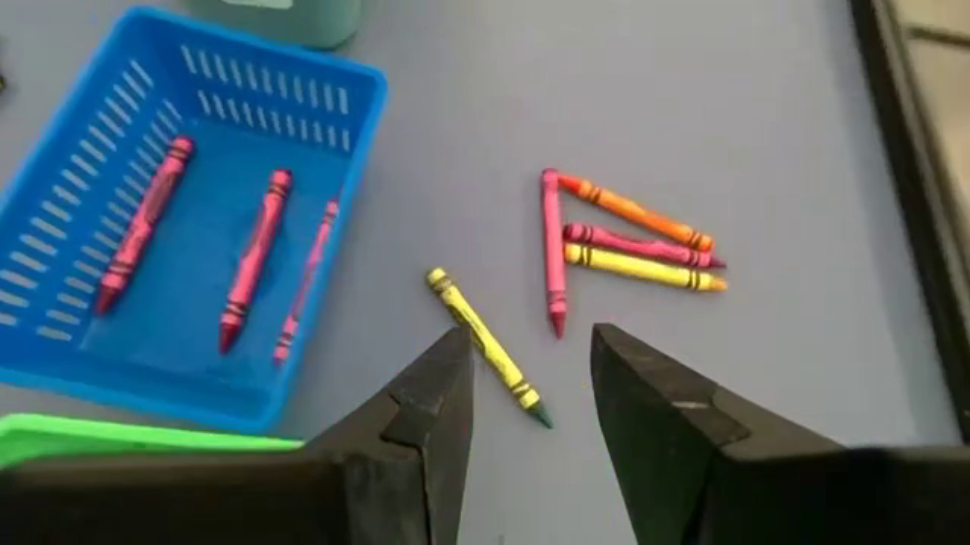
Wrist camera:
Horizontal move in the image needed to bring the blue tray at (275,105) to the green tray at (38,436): left.
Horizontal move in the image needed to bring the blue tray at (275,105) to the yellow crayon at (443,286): right.
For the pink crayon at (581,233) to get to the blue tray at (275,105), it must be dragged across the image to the left.
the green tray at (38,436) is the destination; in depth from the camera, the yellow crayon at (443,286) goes closer
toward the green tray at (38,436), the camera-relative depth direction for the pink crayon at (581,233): closer
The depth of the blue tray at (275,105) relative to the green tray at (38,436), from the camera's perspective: farther.
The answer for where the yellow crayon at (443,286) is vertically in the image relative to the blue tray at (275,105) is down.
